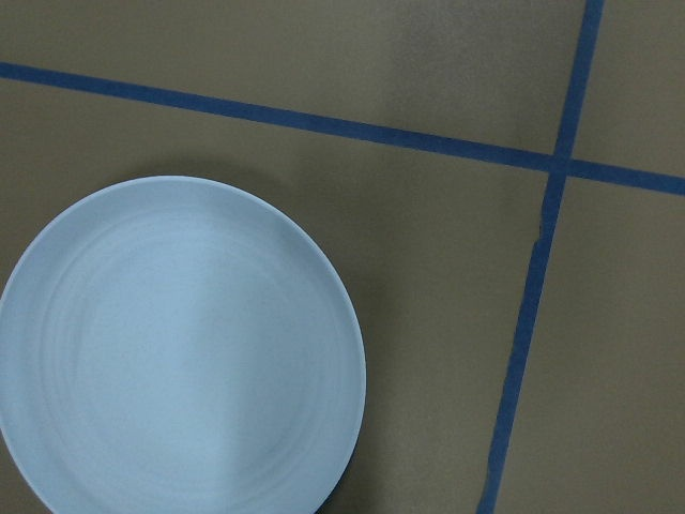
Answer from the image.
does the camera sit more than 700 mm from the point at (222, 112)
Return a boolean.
False
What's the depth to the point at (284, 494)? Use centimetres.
29.1 cm, roughly.
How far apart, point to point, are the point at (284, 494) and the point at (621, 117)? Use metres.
Best guess: 0.292 m.
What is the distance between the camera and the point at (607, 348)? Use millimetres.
Roughly 285 mm from the viewpoint.
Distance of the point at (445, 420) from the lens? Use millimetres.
It's roughly 296 mm from the lens.
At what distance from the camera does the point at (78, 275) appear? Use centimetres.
That's 30.0 cm.
